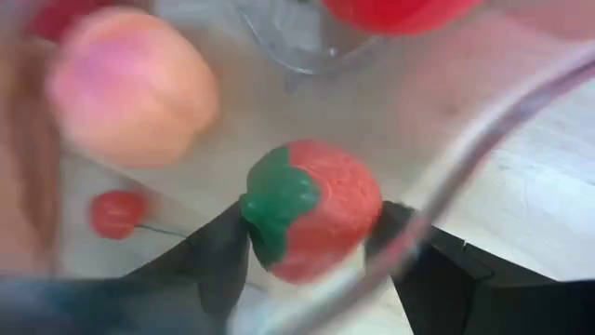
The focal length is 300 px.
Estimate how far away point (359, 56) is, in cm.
11.4
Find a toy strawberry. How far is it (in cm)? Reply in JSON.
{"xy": [311, 223], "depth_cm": 7.8}
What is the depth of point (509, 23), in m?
0.101
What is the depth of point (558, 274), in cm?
13.0
